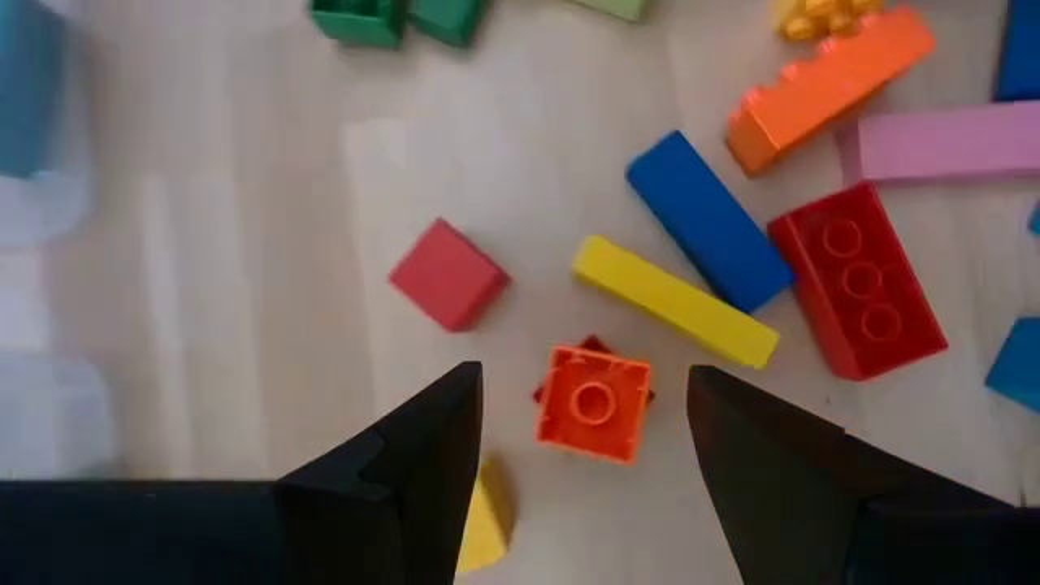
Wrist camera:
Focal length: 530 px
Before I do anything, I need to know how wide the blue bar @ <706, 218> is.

approx. 2.6 centimeters

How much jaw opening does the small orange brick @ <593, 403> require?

approx. 3.1 centimeters

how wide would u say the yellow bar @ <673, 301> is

approx. 1.5 centimeters

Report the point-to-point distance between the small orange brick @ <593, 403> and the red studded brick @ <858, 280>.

approx. 10.6 centimeters

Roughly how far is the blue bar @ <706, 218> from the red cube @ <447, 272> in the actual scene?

approx. 9.8 centimeters

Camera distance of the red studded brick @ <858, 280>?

approx. 18.6 centimeters

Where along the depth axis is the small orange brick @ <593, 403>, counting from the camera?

approx. 16.8 centimeters

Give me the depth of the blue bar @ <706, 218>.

approx. 19.7 centimeters

